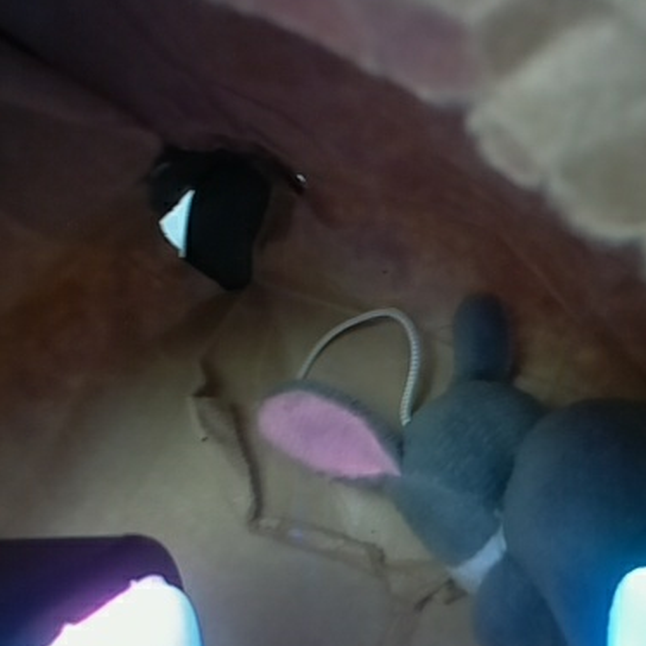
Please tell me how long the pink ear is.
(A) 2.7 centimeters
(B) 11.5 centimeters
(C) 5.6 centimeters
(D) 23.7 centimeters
(A)
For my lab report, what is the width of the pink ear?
1.3 centimeters
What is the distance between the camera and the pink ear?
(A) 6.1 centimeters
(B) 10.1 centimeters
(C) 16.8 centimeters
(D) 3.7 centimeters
(B)
